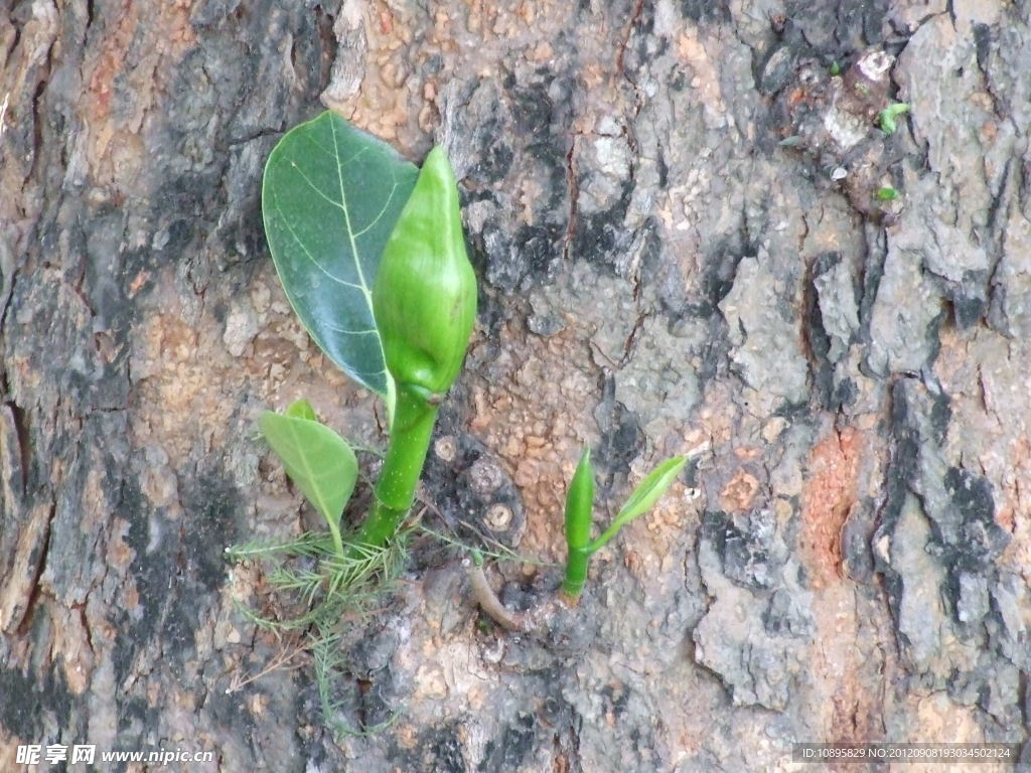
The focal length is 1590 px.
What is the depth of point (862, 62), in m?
0.459
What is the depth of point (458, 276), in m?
0.405
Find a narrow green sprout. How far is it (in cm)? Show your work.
Pixel: (578, 525)
Endpoints: (573, 598), (586, 447)
Apparent size = √((586 - 573)² + (598 - 447)²) = 152 px
Actual size ≈ 4.2 cm
Distance from the camera = focal length × actual size / apparent size = 1590 × 4.2 / 152 = 43.9 cm
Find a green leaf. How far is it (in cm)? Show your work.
Pixel: (334, 235)
Endpoints: (324, 114), (354, 379)
Apparent size = √((354 - 324)² + (379 - 114)²) = 267 px
Actual size ≈ 7.9 cm
Distance from the camera = focal length × actual size / apparent size = 1590 × 7.9 / 267 = 47.0 cm
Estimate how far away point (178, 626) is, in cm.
47.8
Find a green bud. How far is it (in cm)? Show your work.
Pixel: (426, 286)
Endpoints: (420, 391), (434, 147)
Apparent size = √((434 - 420)² + (391 - 147)²) = 244 px
Actual size ≈ 6.2 cm
Distance from the camera = focal length × actual size / apparent size = 1590 × 6.2 / 244 = 40.4 cm
